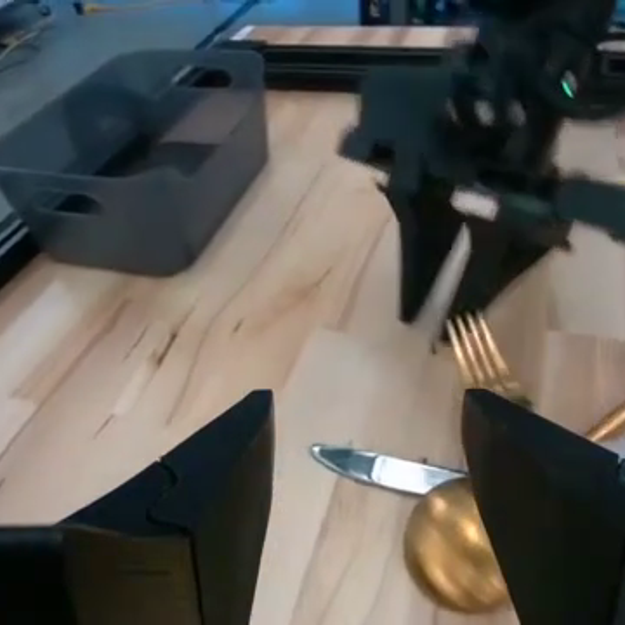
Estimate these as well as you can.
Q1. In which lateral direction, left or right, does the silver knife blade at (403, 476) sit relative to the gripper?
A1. Right.

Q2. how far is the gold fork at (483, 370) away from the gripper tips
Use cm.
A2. Around 20.3 cm.

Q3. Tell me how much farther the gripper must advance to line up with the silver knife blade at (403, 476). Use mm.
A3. Around 124 mm.

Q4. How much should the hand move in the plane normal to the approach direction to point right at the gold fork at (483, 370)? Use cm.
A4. 7.7 cm right / 7.2 cm down.

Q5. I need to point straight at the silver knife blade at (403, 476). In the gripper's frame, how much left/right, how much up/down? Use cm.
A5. 2.9 cm right / 10.3 cm down.

